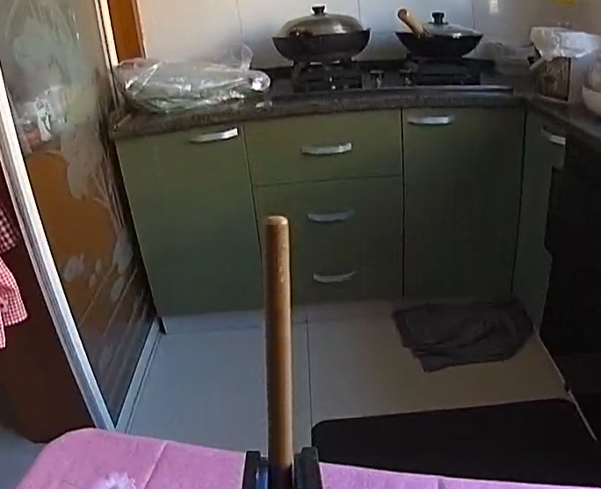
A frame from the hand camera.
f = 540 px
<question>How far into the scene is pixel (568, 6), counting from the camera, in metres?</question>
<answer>1.862 metres</answer>
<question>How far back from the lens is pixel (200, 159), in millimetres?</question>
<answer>1641 millimetres</answer>
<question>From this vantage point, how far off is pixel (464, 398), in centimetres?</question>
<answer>150.6 centimetres</answer>
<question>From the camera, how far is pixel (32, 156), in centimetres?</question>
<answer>114.4 centimetres</answer>
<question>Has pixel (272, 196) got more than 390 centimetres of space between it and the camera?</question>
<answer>no</answer>
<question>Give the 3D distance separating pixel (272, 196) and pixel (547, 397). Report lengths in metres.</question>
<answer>1.048 metres</answer>
